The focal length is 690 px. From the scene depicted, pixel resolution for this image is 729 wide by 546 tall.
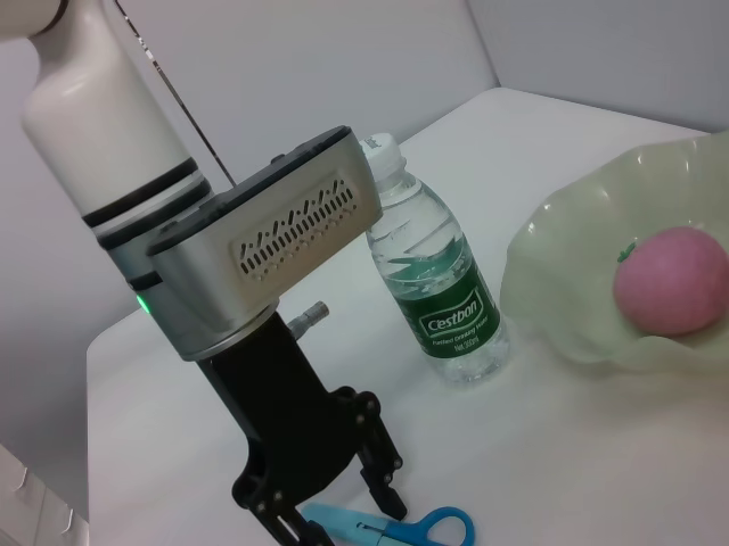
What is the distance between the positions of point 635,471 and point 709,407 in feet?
0.182

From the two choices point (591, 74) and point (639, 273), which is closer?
point (639, 273)

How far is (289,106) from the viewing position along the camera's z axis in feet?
2.719

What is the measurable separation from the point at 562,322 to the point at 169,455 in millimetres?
334

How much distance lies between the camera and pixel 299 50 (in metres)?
0.804

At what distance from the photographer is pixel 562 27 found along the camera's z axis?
69.5 cm

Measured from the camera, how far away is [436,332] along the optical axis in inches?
17.46

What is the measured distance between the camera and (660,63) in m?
0.601

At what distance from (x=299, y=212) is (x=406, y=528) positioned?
198 millimetres

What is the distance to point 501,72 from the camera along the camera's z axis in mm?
865

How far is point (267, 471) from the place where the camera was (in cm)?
33.2

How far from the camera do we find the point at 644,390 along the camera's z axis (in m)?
0.407

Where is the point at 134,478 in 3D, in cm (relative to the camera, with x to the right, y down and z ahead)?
(-19.1, 16.4, 56.0)

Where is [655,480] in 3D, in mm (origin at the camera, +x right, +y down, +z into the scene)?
(146, 106, 359)

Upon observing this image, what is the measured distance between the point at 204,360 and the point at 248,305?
36 mm

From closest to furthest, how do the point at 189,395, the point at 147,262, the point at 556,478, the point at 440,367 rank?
the point at 147,262 < the point at 556,478 < the point at 440,367 < the point at 189,395

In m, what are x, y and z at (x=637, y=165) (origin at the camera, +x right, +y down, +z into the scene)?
(0.190, -0.079, 0.500)

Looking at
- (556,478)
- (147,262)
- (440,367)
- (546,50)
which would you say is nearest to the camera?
(147,262)

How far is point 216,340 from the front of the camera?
12.22 inches

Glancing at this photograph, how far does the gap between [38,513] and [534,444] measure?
147.9cm

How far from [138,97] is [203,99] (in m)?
0.510

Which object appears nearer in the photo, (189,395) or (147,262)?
(147,262)

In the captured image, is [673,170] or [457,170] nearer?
[673,170]
